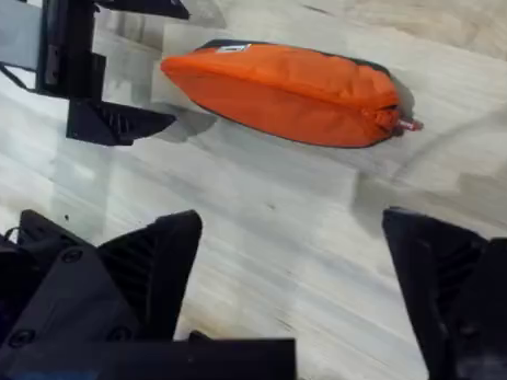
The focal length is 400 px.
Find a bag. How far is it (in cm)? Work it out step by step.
Location: (285, 93)
Endpoints: (160, 67), (400, 114)
Apparent size = √((400 − 160)² + (114 − 67)²) = 245 px
Physical size ≈ 22.0 cm
Depth = focal length × physical size / apparent size = 400 × 22.0 / 245 = 35.9 cm
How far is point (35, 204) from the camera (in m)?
0.605
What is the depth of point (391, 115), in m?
0.334
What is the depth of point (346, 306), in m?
0.432
